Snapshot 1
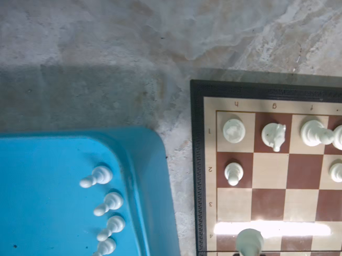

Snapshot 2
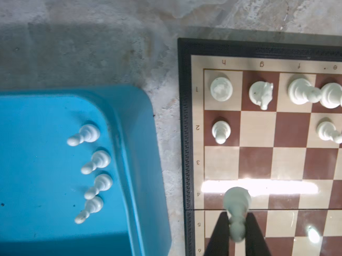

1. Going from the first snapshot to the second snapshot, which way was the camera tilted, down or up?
Down
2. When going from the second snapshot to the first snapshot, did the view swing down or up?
Up
